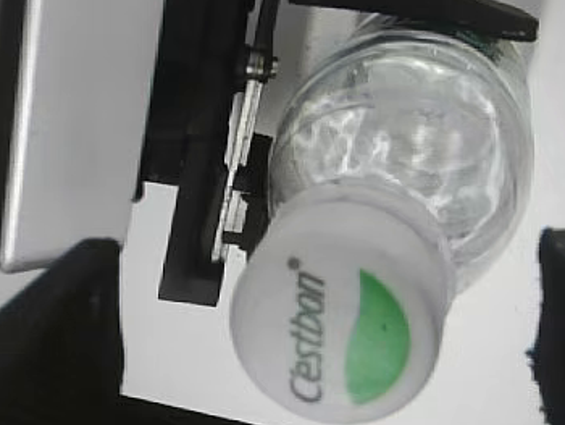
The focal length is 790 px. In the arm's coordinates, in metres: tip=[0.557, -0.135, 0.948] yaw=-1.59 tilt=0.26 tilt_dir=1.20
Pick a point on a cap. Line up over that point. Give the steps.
Cap: at (338, 319)
Spot straight below the gripper: (329, 296)
Error right in the picture ≈ 0.004 m
Error up in the picture ≈ 0.002 m
Picture right, in the arm's axes = (cos(yaw), sin(yaw)) = (cos(-1.59), sin(-1.59)) = (-0.019, -1.000)
Picture up, in the arm's axes = (-sin(yaw), cos(yaw)) = (1.000, -0.019)
Move = error right × picture right + error up × picture up = 0.004 × (-0.019, -1.000) + 0.002 × (1.000, -0.019) = (0.002, -0.004) m
Goal = tip + move = (0.557, -0.135) + (0.002, -0.004) = (0.559, -0.139) m
Distance to move = √(0.002² + (-0.004)²) = 0.004 m
Lined up to begin with (within 0.02 m)? 0.004 < 0.02, so yes
